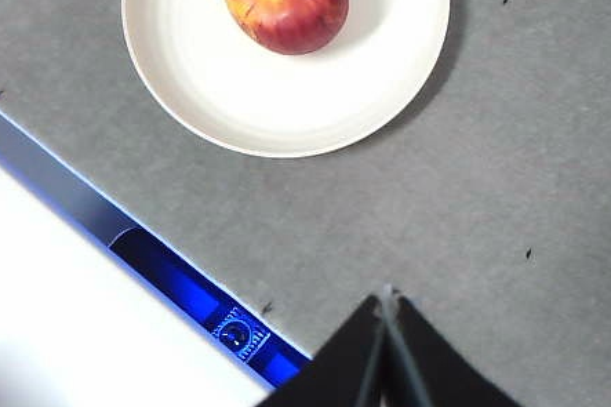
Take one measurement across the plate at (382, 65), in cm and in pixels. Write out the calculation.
Real size: about 19.9 cm
Edges: (122, 8), (448, 8)
Size in the image = 448 - 122 = 326 px
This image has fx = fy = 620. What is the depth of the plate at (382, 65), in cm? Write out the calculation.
Depth = focal length * real size / size in the image = 620 * 19.9 / 326 = 37.8 cm
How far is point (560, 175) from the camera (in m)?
0.389
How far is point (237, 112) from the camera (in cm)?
38.6
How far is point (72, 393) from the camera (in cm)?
35.9
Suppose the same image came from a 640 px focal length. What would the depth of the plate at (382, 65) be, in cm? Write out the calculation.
Depth = focal length * real size / size in the image = 640 * 19.9 / 326 = 39.1 cm
